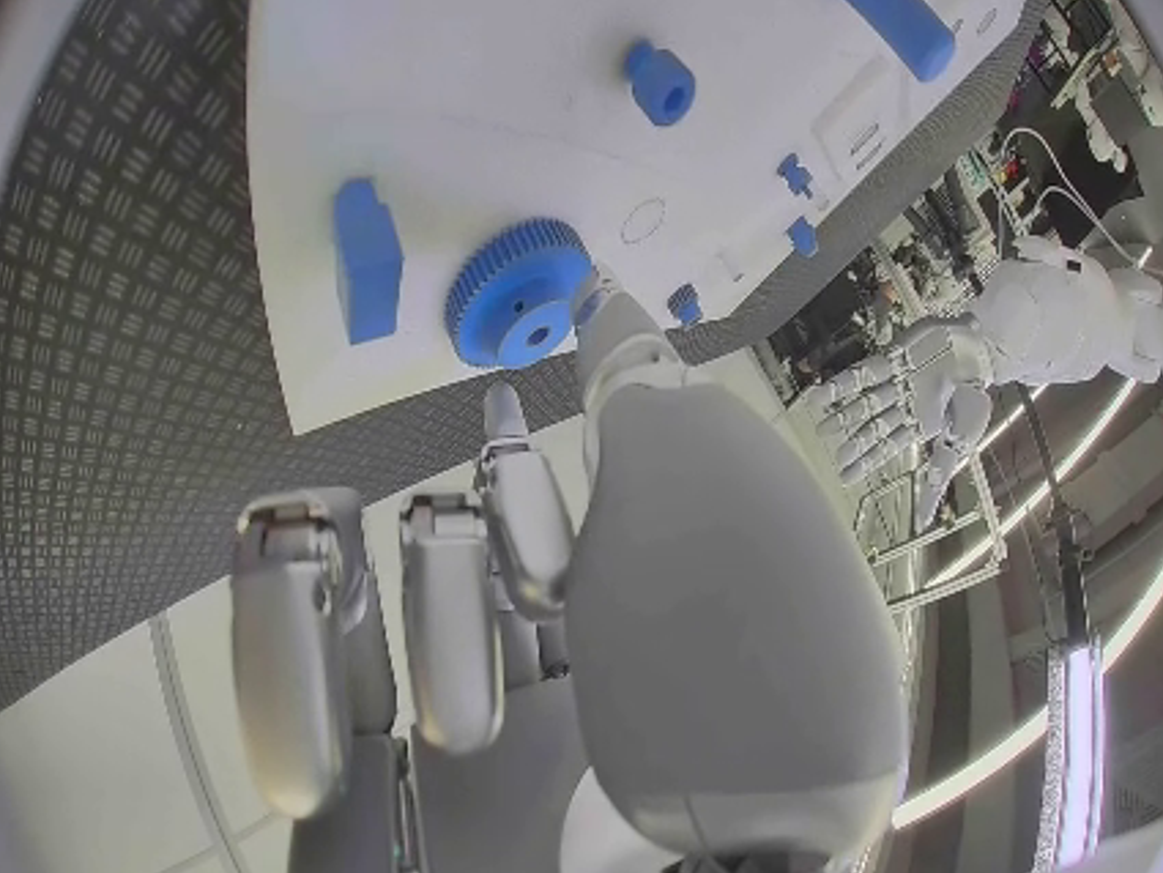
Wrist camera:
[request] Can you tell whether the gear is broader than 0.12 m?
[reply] no
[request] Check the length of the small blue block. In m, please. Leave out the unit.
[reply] 0.033
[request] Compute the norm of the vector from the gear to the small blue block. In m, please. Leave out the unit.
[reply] 0.063
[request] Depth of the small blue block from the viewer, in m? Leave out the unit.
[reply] 0.064
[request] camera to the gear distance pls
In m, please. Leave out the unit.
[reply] 0.122
